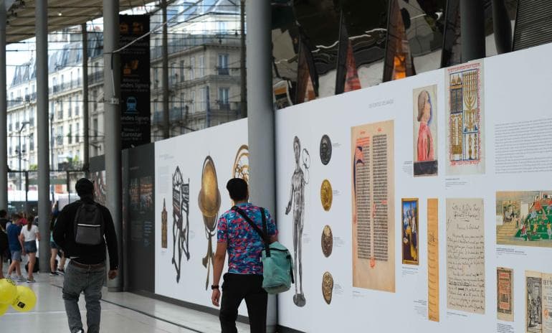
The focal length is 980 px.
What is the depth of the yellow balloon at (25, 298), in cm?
982.8
